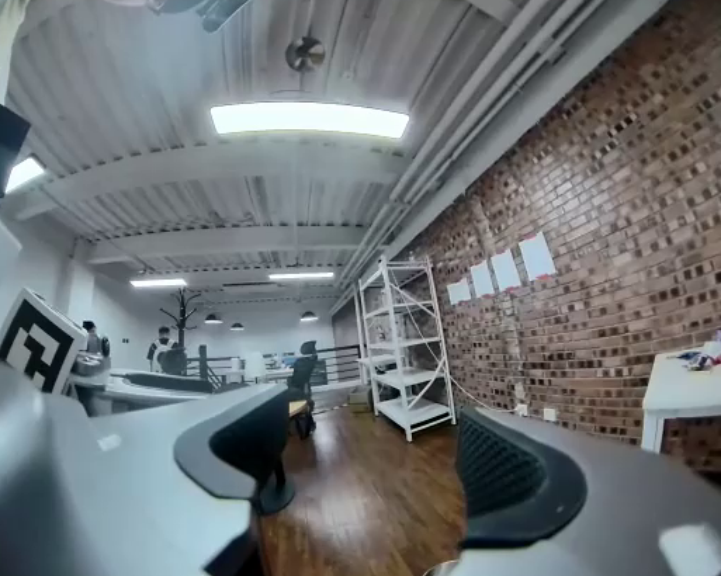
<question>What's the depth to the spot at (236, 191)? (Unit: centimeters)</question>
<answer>I'd say 227.3 centimeters.</answer>
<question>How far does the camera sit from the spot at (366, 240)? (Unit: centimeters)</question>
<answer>Roughly 319.7 centimeters.</answer>
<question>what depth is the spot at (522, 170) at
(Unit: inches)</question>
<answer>47.8 inches from the camera.</answer>
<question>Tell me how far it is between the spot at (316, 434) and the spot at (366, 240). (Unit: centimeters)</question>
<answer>That's roughly 273.4 centimeters.</answer>
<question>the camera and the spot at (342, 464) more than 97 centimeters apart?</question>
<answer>Yep.</answer>
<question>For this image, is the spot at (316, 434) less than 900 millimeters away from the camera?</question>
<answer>Nope.</answer>
